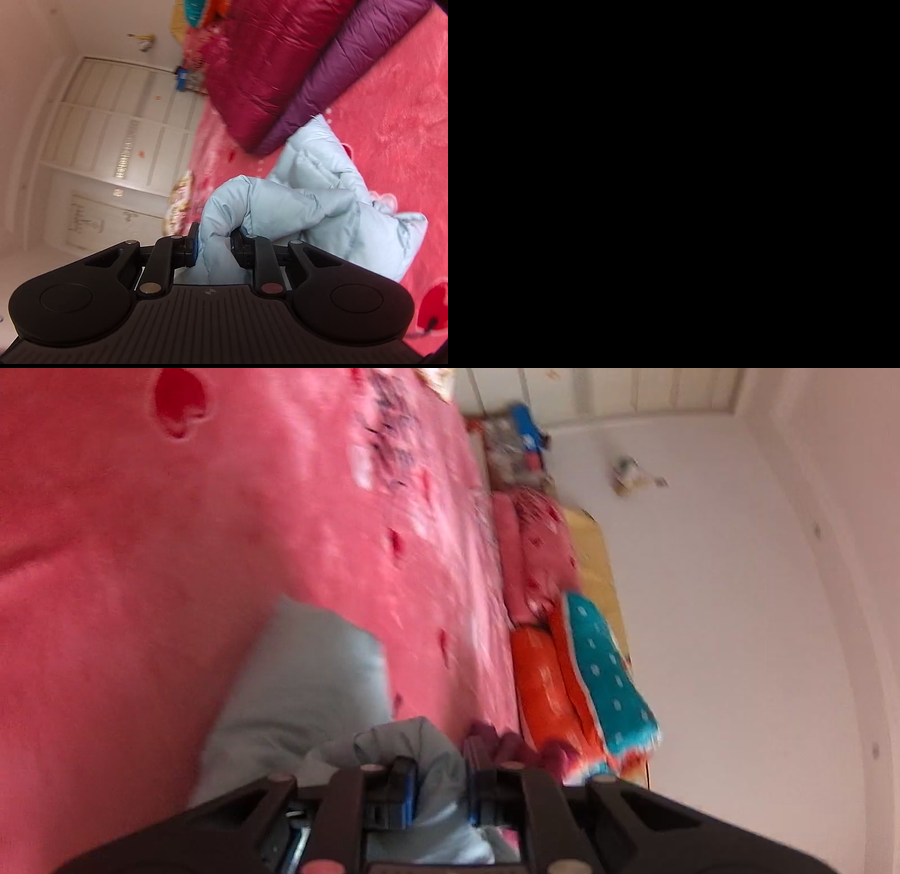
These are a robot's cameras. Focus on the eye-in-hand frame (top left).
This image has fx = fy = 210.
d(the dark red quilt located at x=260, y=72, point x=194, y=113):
2.34 m
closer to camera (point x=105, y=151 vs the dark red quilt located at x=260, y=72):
the dark red quilt located at x=260, y=72
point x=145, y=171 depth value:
2.27 m
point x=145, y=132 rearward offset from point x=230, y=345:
2.26 m
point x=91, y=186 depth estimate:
2.32 m
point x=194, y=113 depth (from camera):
2.45 m
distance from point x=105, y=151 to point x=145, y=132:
0.53 m
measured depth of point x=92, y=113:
2.17 m
